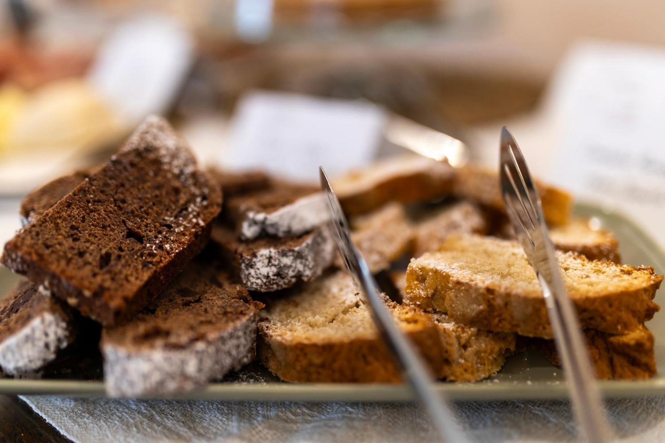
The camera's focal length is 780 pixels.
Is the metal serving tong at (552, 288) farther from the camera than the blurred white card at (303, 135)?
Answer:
Nope.
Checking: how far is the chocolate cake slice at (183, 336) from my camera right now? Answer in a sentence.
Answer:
The chocolate cake slice at (183, 336) lies at roughly 25.5 cm from the camera.
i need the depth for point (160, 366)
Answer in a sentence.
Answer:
Point (160, 366) is at a depth of 24.9 cm.
